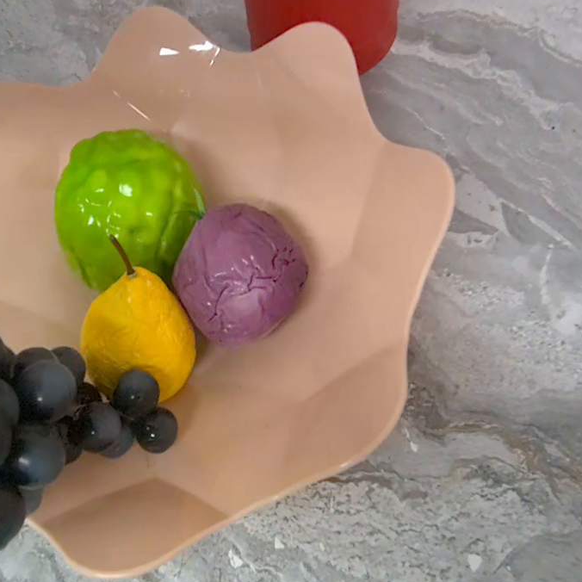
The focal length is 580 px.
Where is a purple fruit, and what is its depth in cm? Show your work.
Position in the image: (242, 268)
Edge pixels: (195, 326), (282, 223)
Apparent size = √((282 - 195)² + (326 - 223)²) = 135 px
Real size ≈ 5.7 cm
Depth = focal length × real size / apparent size = 580 × 5.7 / 135 = 24.5 cm
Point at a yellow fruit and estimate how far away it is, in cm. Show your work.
Position in the image: (139, 332)
Edge pixels: (88, 308), (193, 363)
Apparent size = √((193 - 88)² + (363 - 308)²) = 119 px
Real size ≈ 4.9 cm
Depth = focal length × real size / apparent size = 580 × 4.9 / 119 = 23.9 cm
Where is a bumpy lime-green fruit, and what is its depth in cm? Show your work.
Position in the image: (127, 192)
Edge pixels: (55, 221), (201, 191)
Apparent size = √((201 - 55)² + (221 - 191)²) = 149 px
Real size ≈ 6.5 cm
Depth = focal length × real size / apparent size = 580 × 6.5 / 149 = 25.3 cm
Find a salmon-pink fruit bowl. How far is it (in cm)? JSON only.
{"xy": [287, 404], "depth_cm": 24.0}
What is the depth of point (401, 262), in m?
0.230
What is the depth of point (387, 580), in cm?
22.8
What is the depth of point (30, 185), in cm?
31.2
